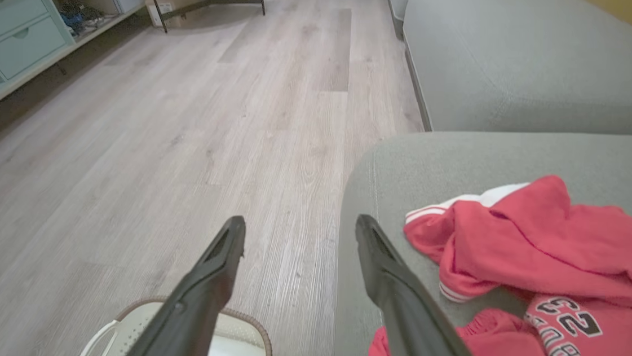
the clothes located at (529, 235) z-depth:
26 cm
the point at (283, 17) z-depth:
205 cm
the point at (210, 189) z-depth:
88 cm
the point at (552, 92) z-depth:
58 cm
